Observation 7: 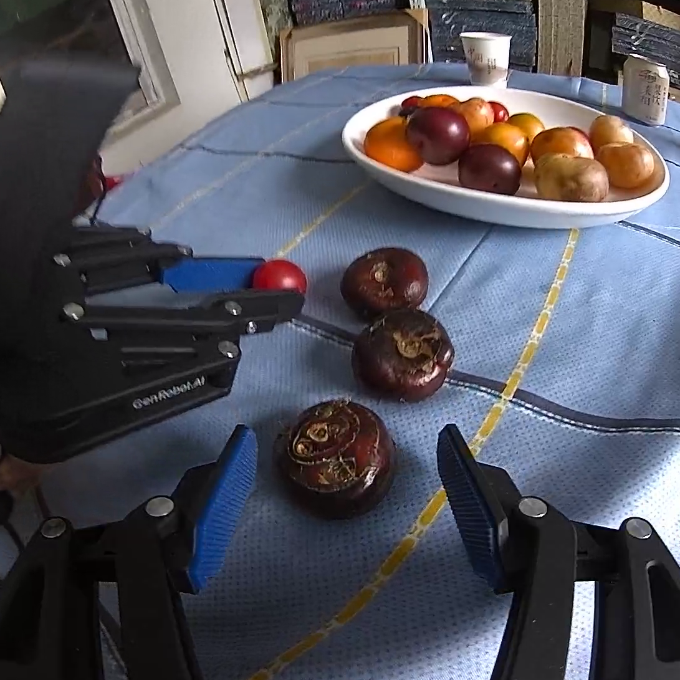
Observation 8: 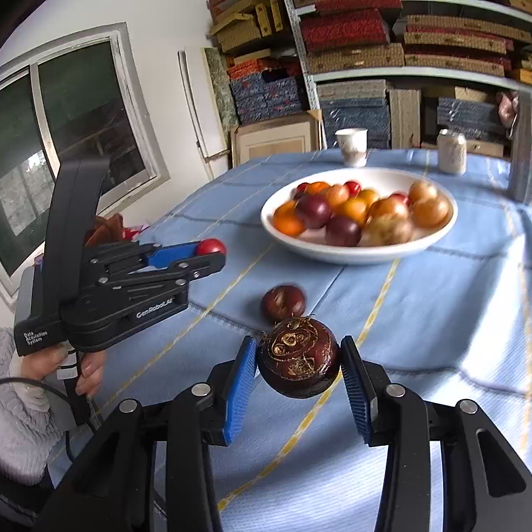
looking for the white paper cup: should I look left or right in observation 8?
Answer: right
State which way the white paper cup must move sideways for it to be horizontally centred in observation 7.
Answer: left
